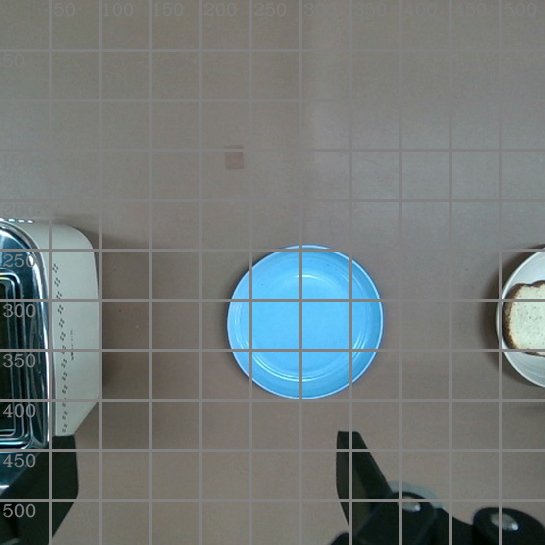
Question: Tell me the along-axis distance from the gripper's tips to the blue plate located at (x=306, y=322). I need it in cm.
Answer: Estimated 40.7 centimeters.

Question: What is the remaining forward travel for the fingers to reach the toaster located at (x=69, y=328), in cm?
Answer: 27.6 centimeters in the pointing direction.

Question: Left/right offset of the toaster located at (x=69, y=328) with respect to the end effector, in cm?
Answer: For the toaster located at (x=69, y=328): 15.9 centimeters left.

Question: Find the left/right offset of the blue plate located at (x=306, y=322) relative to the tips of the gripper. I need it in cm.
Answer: Just about 10.0 centimeters right.

